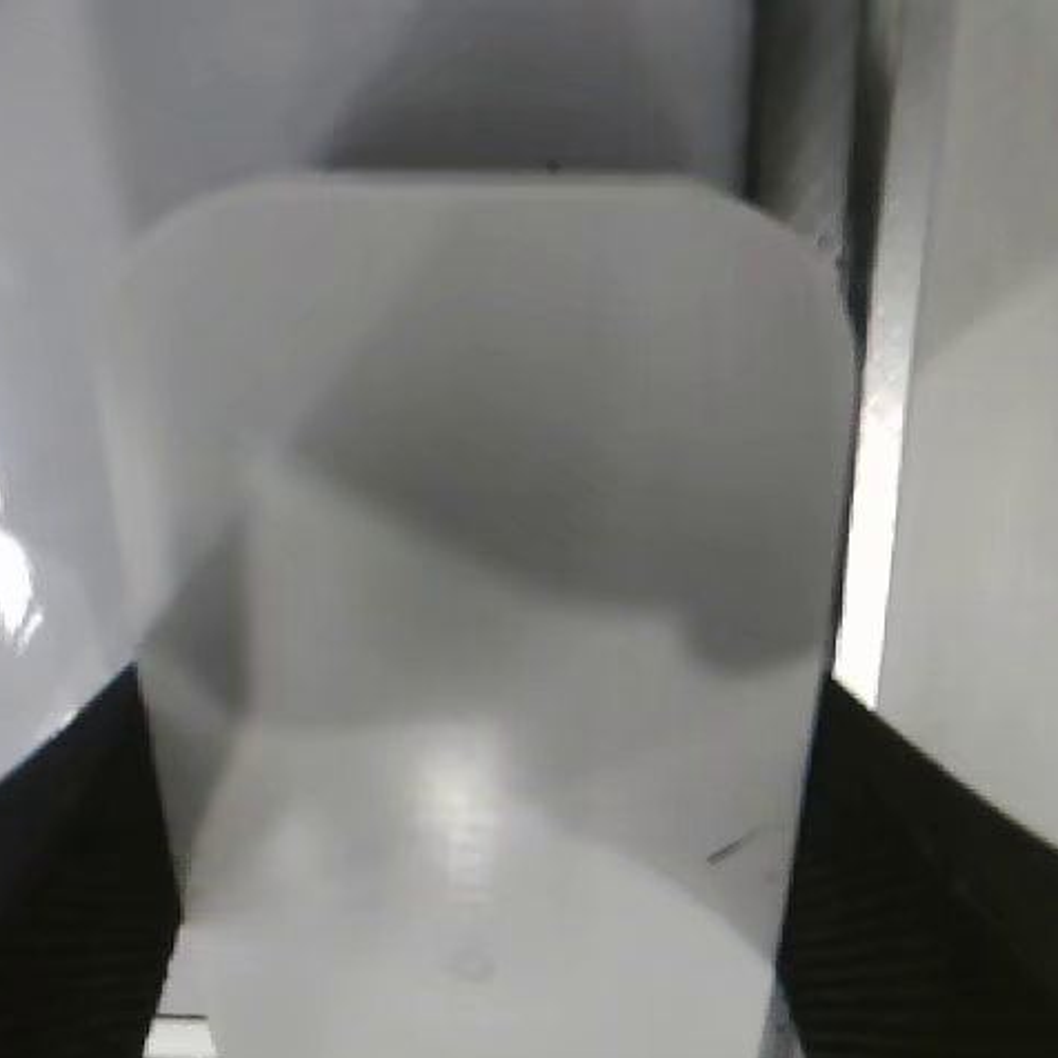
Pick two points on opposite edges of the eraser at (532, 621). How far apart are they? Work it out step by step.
Real size ≈ 6.0 cm
Opposite edges: (161, 621), (830, 621)
Size in pixels = 830 - 161 = 669 px
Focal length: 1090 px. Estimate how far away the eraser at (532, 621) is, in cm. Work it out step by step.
Depth = focal length · real size / size in pixels = 1090 · 6.0 / 669 = 9.8 cm
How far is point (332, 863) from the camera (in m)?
0.108
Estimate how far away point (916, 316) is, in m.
0.125
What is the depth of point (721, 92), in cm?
10.7
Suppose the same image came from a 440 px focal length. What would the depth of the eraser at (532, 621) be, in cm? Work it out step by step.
Depth = focal length · real size / size in pixels = 440 · 6.0 / 669 = 3.9 cm
